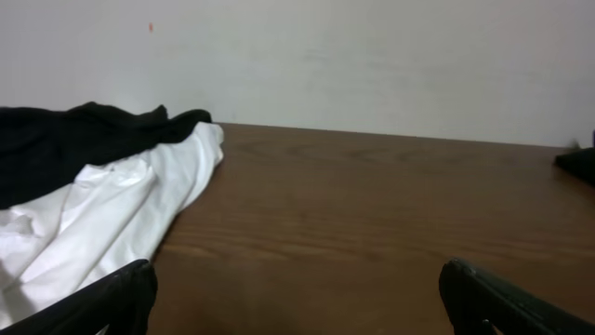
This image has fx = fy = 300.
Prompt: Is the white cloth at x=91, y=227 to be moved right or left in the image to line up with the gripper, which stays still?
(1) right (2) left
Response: (1)

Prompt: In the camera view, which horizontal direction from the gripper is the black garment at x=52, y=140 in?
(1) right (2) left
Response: (2)

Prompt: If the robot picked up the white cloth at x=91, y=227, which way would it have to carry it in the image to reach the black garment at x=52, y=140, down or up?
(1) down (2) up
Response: (2)

